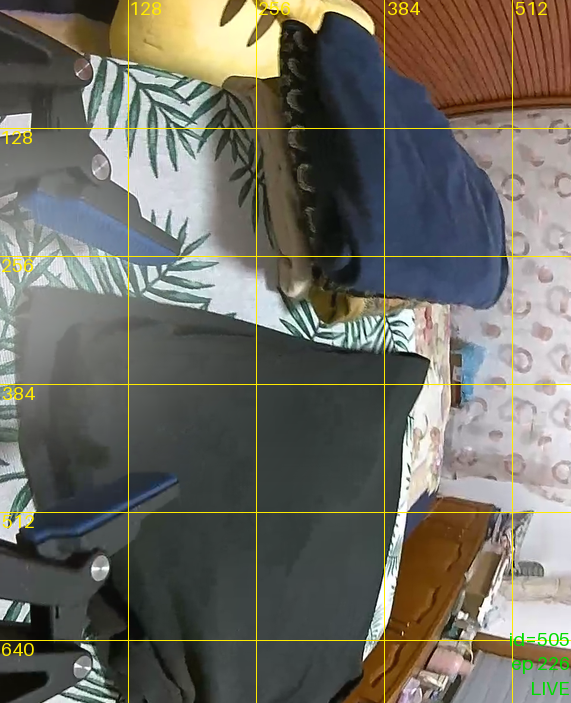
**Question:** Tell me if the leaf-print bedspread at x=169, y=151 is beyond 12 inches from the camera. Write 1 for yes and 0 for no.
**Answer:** 0

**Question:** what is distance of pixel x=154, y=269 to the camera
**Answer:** 5.8 inches.

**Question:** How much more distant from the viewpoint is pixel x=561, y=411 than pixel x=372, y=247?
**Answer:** 57.0 inches.

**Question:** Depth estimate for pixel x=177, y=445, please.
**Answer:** 6.0 inches.

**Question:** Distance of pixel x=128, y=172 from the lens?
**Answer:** 5.2 inches.

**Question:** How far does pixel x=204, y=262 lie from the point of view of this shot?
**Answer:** 6.7 inches.

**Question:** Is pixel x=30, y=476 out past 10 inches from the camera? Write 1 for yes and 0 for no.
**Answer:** 0

